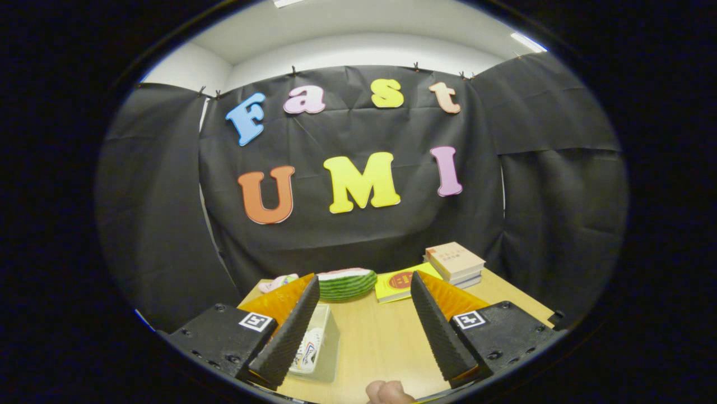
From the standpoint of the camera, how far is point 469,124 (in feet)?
2.89

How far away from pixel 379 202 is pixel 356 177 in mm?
174

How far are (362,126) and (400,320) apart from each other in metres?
0.98

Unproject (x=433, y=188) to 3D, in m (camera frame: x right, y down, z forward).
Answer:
(0.355, -0.093, 0.871)

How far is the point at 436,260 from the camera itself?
68.6 centimetres

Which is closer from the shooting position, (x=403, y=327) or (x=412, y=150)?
(x=403, y=327)

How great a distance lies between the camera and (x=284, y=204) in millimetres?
814

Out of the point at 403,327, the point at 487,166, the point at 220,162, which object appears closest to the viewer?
the point at 403,327

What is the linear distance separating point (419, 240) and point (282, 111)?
1.09 m

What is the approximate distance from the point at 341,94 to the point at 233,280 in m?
1.42

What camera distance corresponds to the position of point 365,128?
2.748 ft

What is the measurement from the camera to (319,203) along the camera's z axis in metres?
0.83

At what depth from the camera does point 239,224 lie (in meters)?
0.79

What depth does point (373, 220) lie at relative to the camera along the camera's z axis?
33.82 inches

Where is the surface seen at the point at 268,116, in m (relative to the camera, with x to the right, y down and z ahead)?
(-0.524, -0.554, 0.777)

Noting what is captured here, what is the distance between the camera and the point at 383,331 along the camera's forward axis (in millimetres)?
430

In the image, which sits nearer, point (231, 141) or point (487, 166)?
point (231, 141)
